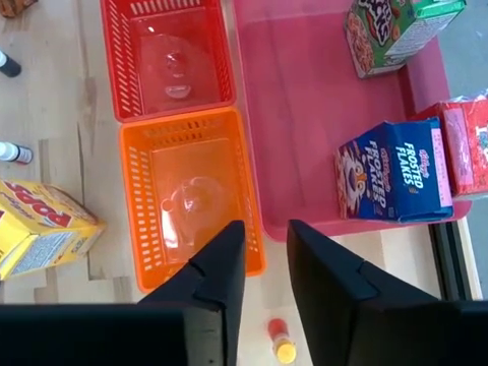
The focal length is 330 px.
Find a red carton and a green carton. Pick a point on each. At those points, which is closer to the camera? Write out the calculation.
Red carton: at (476, 142), depth ≈ 22.7 cm
Green carton: at (393, 29), depth ≈ 27.8 cm
Comparison: 22.7 < 27.8
Answer: red carton
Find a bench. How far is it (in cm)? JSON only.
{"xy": [39, 112], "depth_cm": 36.0}
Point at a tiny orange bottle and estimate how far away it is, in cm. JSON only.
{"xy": [281, 342], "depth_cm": 28.1}
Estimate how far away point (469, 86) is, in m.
1.196
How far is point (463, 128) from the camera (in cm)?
22.9
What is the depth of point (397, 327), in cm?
4.9
